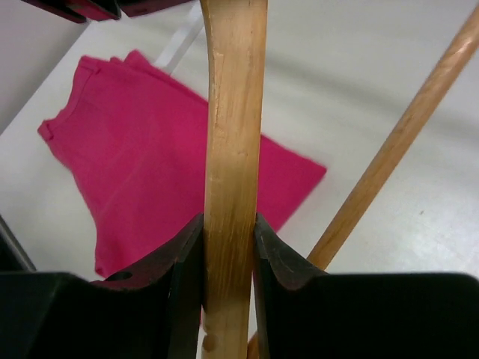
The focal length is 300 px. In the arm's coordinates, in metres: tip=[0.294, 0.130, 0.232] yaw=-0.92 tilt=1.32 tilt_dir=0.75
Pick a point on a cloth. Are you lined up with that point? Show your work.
Cloth: pixel (129, 132)
Where the gripper would land if lowered straight down: (302, 272)
Error right in the picture ≈ -0.258 m
Error up in the picture ≈ 0.233 m
Picture right, in the arm's axes = (cos(yaw), sin(yaw)) = (cos(-0.92), sin(-0.92)) = (0.606, -0.796)
Picture up, in the arm's axes = (-sin(yaw), cos(yaw)) = (0.796, 0.606)
Move = error right × picture right + error up × picture up = -0.258 × (0.606, -0.796) + 0.233 × (0.796, 0.606) = (0.029, 0.347) m
New position = tip + move = (0.294, 0.130) + (0.029, 0.347) = (0.323, 0.477) m
Length of the move = √(0.029² + 0.347²) = 0.348 m
Lined up (within 0.02 m)? 0.348 ≥ 0.02, so no
